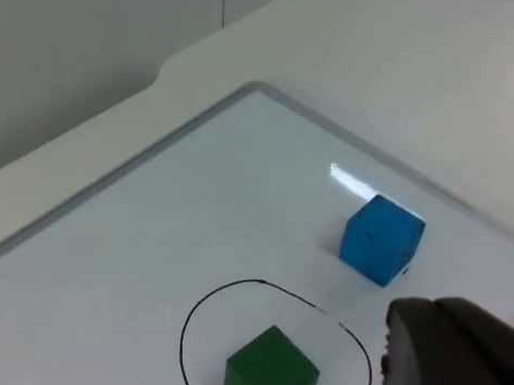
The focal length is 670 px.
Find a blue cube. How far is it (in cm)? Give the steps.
Pixel: (381, 238)
Edges: (358, 271), (400, 208)
Apparent span = √((400 - 358)² + (271 - 208)²) = 76 px
True span ≈ 6.7 cm
Distance = focal length × true span / apparent span = 670 × 6.7 / 76 = 59.1 cm
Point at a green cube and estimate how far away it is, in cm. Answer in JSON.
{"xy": [271, 370], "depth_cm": 49.1}
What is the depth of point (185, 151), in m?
0.73
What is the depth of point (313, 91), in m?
0.81
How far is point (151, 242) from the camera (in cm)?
64.2
